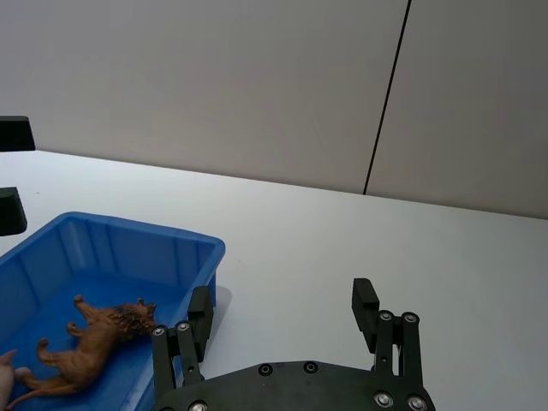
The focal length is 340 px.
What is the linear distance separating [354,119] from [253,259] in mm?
277

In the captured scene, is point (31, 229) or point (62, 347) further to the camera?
point (31, 229)

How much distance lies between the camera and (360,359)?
0.314 meters

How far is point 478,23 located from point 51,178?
672mm

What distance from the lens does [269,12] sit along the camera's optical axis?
0.474 metres

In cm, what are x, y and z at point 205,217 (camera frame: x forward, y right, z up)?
(49.0, -9.7, -1.8)

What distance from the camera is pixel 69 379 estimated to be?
10.00 inches

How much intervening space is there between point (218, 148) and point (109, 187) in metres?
0.190

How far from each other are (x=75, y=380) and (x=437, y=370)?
1.011 feet

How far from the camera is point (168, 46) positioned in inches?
20.36

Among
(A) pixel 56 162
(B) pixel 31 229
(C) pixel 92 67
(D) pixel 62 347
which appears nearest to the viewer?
(D) pixel 62 347

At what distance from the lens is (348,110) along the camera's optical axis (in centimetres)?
52.6

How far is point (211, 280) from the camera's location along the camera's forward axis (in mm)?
321

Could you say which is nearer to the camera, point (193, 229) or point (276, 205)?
point (193, 229)

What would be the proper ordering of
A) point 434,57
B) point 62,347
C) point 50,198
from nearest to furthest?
point 62,347 < point 434,57 < point 50,198

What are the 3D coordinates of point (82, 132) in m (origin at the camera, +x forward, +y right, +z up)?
(0.614, -0.348, 0.135)

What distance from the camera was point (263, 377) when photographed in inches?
4.46

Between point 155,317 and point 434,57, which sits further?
point 434,57

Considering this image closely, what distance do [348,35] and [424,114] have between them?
165mm

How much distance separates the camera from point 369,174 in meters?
0.578

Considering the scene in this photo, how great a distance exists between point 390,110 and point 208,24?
11.84 inches

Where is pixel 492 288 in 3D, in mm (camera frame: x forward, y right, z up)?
(410, 270, -101)

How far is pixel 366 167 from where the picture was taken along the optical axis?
57.1cm
